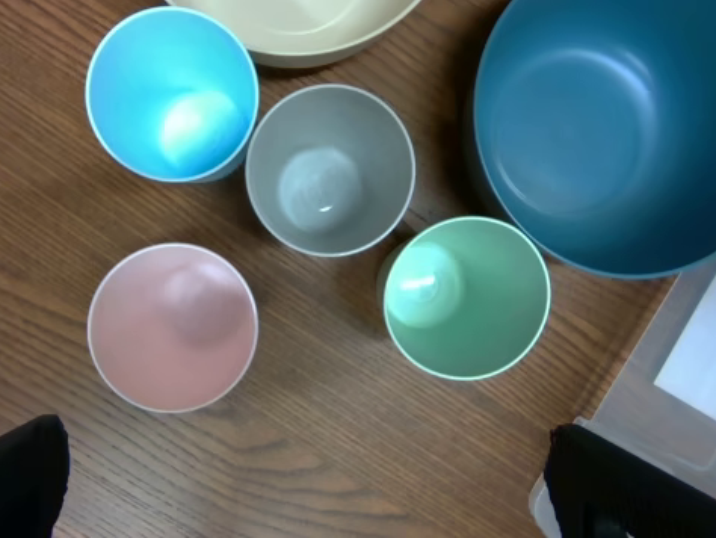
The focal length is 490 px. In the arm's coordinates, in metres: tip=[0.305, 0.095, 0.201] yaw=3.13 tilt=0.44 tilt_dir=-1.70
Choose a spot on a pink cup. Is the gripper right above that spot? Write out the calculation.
Pink cup: pixel (174, 325)
Going straight down, the gripper lands at: (293, 314)
Error right in the picture ≈ -0.071 m
Error up in the picture ≈ -0.006 m
Picture right, in the arm's axes = (cos(yaw), sin(yaw)) = (cos(3.13), sin(3.13)) = (-1.000, 0.012)
Picture up, in the arm's axes = (-sin(yaw), cos(yaw)) = (-0.012, -1.000)
Move = error right × picture right + error up × picture up = -0.071 × (-1.000, 0.012) + (-0.006) × (-0.012, -1.000) = (0.071, 0.005) m
Target = tip + move = (0.305, 0.095) + (0.071, 0.005) = (0.376, 0.100) m
Length of the move = √(0.071² + 0.005²) = 0.071 m
Lined up (within 0.02 m)? 0.071 ≥ 0.02, so no
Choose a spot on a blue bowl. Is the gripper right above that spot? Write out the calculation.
Blue bowl: pixel (633, 89)
Going straight down, the gripper lands at: (293, 314)
Error right in the picture ≈ 0.213 m
Error up in the picture ≈ 0.142 m
Picture right, in the arm's axes = (cos(yaw), sin(yaw)) = (cos(3.13), sin(3.13)) = (-1.000, 0.012)
Picture up, in the arm's axes = (-sin(yaw), cos(yaw)) = (-0.012, -1.000)
Move = error right × picture right + error up × picture up = 0.213 × (-1.000, 0.012) + 0.142 × (-0.012, -1.000) = (-0.215, -0.139) m
Target = tip + move = (0.305, 0.095) + (-0.215, -0.139) = (0.090, -0.044) m
Length of the move = √((-0.215)² + (-0.139)²) = 0.256 m
Lined up (within 0.02 m)? 0.256 ≥ 0.02, so no
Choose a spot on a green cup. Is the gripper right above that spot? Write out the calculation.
Green cup: pixel (466, 283)
Going straight down, the gripper lands at: (293, 314)
Error right in the picture ≈ 0.107 m
Error up in the picture ≈ 0.020 m
Picture right, in the arm's axes = (cos(yaw), sin(yaw)) = (cos(3.13), sin(3.13)) = (-1.000, 0.012)
Picture up, in the arm's axes = (-sin(yaw), cos(yaw)) = (-0.012, -1.000)
Move = error right × picture right + error up × picture up = 0.107 × (-1.000, 0.012) + 0.020 × (-0.012, -1.000) = (-0.107, -0.019) m
Target = tip + move = (0.305, 0.095) + (-0.107, -0.019) = (0.198, 0.076) m
Length of the move = √((-0.107)² + (-0.019)²) = 0.109 m
Lined up (within 0.02 m)? 0.109 ≥ 0.02, so no
